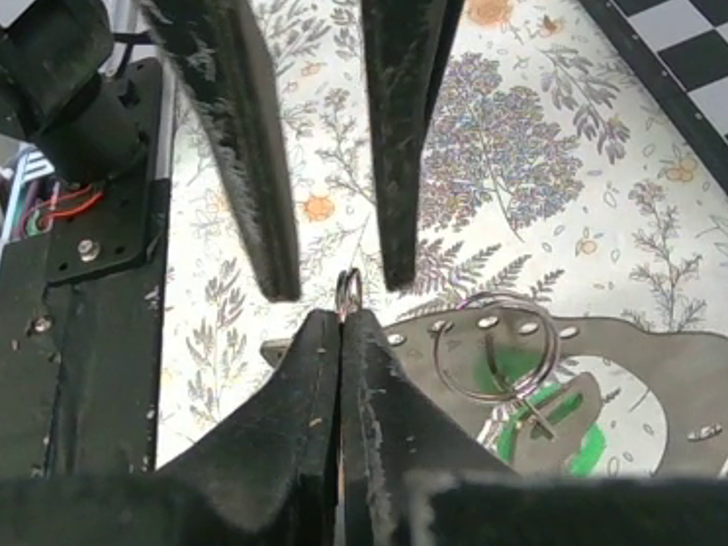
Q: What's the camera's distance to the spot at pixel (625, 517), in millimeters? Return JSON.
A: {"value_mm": 34}
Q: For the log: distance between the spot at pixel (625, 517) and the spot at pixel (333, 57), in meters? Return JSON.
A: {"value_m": 0.576}
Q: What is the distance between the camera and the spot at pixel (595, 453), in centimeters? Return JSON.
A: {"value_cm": 37.7}
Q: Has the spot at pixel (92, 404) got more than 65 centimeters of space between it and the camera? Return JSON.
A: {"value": false}
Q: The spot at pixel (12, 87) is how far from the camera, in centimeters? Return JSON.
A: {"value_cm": 47.1}
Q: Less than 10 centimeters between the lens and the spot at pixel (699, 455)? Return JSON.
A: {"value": false}
